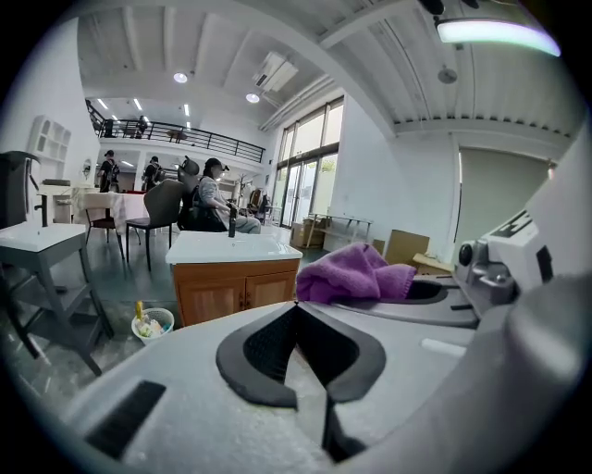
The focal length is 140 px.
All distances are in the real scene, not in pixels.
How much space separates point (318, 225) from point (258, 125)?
5873 millimetres

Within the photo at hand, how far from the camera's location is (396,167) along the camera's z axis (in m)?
2.01

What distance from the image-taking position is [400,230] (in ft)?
6.55

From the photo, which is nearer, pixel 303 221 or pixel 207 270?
pixel 207 270

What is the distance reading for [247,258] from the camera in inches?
22.56

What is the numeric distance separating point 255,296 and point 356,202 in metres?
2.61

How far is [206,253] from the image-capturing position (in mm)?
506

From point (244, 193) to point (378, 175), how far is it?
204.57 inches

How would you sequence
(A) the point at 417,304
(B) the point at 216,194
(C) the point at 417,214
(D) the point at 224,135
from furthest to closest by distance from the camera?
(D) the point at 224,135
(C) the point at 417,214
(B) the point at 216,194
(A) the point at 417,304

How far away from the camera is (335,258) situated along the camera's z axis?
11.0 centimetres

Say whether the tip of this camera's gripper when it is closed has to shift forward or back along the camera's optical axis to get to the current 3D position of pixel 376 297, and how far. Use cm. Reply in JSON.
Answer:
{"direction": "back", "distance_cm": 2.0}

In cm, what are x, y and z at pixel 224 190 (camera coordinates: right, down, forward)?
(-310.0, -190.0, 551.4)

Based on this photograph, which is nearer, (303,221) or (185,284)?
(185,284)

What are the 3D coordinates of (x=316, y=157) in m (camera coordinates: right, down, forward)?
(0.630, -2.339, 3.949)

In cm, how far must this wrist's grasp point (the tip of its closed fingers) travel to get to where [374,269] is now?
6.4

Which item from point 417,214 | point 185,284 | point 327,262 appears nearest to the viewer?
point 327,262

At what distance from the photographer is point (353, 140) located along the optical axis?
262.0cm

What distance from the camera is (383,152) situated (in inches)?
84.86

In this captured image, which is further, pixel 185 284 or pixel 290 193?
pixel 290 193

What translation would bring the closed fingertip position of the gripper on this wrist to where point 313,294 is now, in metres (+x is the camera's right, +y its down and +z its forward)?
(0.007, 0.000, 0.006)

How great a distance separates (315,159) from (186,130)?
5187 millimetres

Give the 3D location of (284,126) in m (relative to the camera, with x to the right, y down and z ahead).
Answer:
(-0.510, -4.691, 5.193)

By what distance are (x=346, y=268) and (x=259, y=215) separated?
5.48 meters

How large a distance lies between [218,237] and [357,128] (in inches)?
136.48

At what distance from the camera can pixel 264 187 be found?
592.3 centimetres

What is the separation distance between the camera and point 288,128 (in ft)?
17.35

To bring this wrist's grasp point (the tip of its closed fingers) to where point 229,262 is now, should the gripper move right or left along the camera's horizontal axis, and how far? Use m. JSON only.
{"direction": "left", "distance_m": 0.277}
